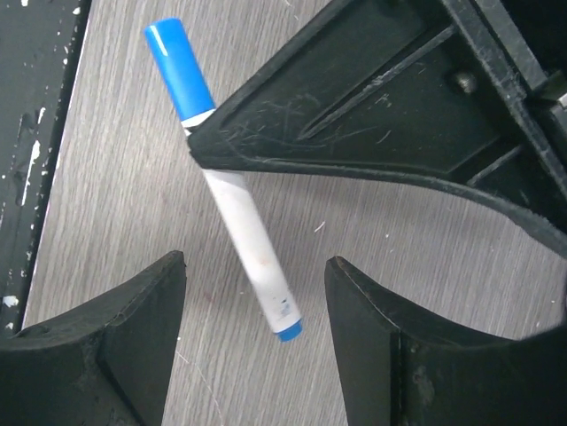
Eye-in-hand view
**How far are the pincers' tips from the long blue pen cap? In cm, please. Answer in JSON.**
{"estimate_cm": 7.5}

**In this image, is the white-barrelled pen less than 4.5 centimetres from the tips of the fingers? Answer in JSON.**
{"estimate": true}

